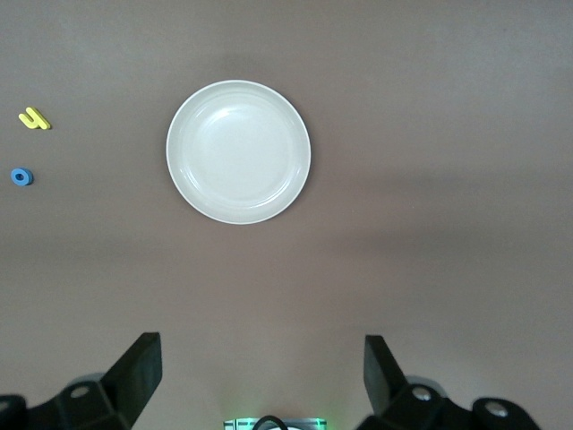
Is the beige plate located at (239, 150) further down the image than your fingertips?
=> no
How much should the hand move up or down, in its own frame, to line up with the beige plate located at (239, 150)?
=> up 0.114 m
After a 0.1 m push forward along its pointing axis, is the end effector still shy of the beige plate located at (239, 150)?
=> yes
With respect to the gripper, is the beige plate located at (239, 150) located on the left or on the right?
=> left
